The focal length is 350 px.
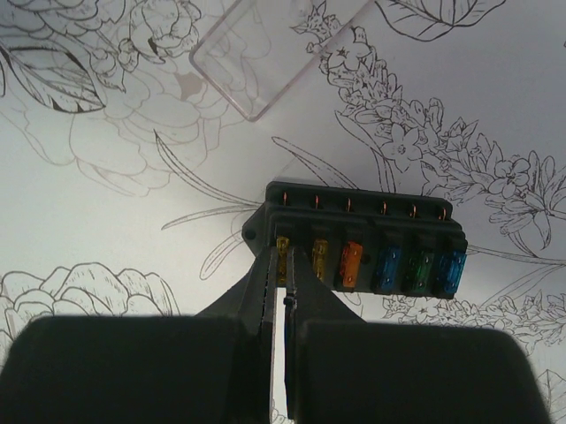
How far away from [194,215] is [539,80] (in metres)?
0.183

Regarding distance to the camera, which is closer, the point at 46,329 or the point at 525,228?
the point at 46,329

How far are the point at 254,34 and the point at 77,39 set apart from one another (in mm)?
78

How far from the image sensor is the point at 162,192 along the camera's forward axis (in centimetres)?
17.2

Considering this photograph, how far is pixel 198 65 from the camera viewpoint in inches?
6.20

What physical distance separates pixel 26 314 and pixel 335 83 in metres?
0.202

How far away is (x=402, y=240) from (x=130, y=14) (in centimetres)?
15.5

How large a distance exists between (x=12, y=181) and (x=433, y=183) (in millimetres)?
209

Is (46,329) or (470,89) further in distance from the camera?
(470,89)

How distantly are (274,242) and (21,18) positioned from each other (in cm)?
14.6

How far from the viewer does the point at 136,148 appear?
16.6cm

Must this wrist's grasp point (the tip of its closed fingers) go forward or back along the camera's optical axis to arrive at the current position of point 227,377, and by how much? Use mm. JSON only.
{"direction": "back", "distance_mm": 112}

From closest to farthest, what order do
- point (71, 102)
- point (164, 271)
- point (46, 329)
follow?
point (46, 329) → point (71, 102) → point (164, 271)

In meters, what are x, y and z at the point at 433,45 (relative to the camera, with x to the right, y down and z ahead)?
(0.069, -0.079, 0.161)

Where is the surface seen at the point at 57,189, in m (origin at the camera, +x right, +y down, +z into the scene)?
(-0.112, -0.012, 0.169)

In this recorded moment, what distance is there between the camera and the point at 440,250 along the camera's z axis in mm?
158

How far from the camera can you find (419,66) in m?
0.163

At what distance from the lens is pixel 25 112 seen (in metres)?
0.158

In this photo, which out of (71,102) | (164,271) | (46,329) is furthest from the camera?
(164,271)

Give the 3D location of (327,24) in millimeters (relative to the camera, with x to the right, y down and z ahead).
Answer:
(19, -86, 156)

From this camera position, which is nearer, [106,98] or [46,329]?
[46,329]

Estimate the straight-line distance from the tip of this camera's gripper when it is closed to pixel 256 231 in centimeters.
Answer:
2.4

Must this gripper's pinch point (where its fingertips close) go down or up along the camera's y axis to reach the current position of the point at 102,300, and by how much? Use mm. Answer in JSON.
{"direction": "down", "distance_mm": 29}

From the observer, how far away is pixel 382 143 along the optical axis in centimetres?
17.2

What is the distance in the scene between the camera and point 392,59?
0.161m

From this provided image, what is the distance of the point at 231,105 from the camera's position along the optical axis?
6.42 inches

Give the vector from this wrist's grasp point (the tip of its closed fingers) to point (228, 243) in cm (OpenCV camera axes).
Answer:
(-2.4, -0.3, 3.3)
